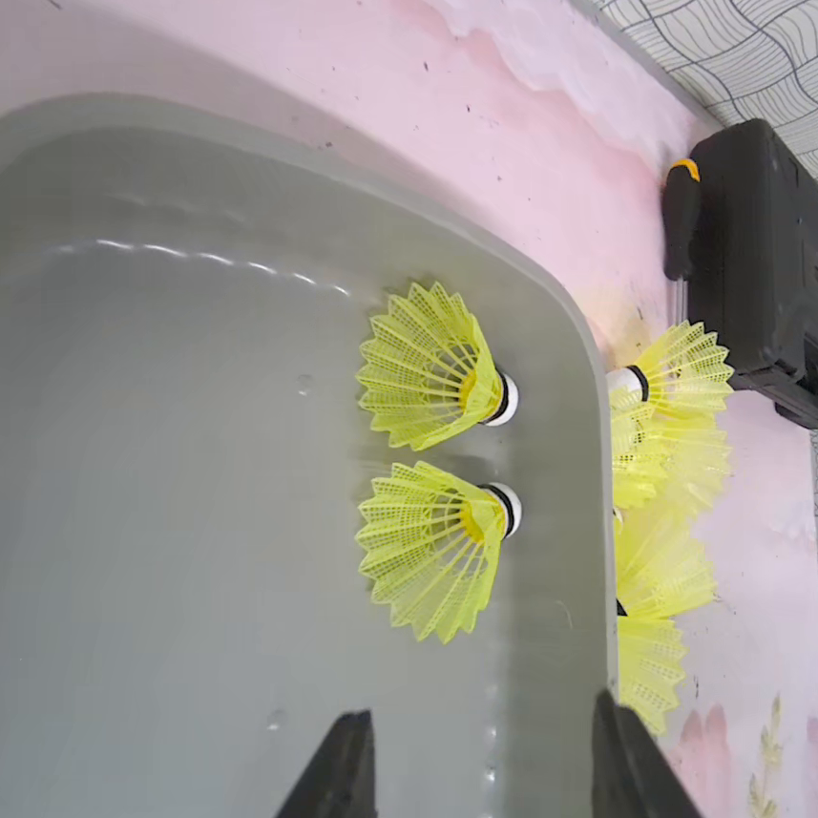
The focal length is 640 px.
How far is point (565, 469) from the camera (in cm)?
30.5
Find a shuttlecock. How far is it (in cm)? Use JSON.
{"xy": [432, 379], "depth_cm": 28.1}
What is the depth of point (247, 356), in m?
0.243
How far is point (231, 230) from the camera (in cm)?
22.6
